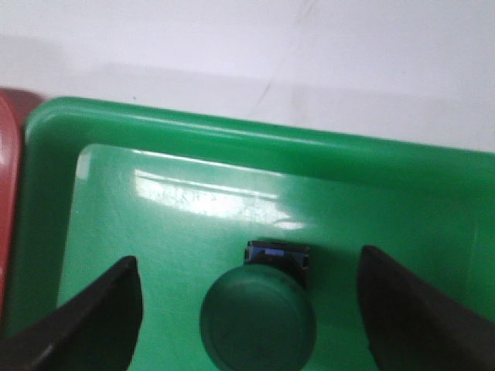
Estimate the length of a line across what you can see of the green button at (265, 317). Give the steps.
True span ≈ 3.7 cm
Edge pixels: (200, 317), (314, 317)
Span in pixels = 314 - 200 = 114 px
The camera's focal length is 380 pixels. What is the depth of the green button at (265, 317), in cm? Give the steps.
Depth = focal length × true span / span in pixels = 380 × 3.7 / 114 = 12.3 cm
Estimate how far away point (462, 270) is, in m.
0.18
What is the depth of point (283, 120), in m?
0.20
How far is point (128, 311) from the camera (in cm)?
10.1
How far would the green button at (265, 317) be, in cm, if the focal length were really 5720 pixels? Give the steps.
Depth = focal length × true span / span in pixels = 5720 × 3.7 / 114 = 185.6 cm
